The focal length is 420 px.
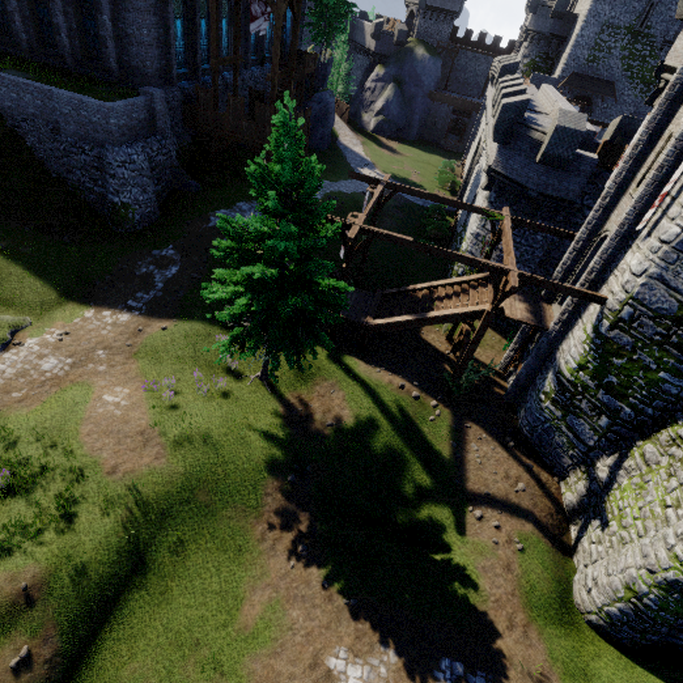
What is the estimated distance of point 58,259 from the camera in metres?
22.1

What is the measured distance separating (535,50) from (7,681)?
66.0 meters

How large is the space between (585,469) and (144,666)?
1670cm

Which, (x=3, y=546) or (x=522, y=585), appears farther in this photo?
(x=522, y=585)

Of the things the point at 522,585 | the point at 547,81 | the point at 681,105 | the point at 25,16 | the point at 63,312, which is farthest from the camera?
the point at 547,81

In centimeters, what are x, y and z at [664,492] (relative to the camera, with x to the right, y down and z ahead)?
(1025, 483, 1346)

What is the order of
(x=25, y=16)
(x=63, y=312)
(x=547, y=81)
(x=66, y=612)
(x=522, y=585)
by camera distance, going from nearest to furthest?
1. (x=66, y=612)
2. (x=522, y=585)
3. (x=63, y=312)
4. (x=25, y=16)
5. (x=547, y=81)

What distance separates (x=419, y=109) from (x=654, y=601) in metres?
60.3

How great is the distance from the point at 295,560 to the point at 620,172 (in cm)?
1887

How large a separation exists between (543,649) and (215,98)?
103 ft

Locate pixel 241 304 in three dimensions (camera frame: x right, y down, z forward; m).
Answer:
(-3.11, -1.14, 12.90)

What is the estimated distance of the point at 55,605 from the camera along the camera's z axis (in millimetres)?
10795

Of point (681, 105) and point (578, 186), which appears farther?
point (578, 186)

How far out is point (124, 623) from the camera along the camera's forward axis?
11.5 meters

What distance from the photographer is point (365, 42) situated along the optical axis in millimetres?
61115

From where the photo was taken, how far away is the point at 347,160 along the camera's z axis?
4794 cm

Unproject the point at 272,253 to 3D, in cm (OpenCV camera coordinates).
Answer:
(-208, -263, 1260)

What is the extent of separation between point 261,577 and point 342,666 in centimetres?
344

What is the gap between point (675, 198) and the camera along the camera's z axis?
13.5 metres

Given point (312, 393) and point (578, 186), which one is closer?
point (312, 393)

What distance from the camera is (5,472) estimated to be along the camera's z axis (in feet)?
43.0

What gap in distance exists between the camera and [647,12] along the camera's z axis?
139 ft

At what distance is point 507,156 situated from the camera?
23.1m
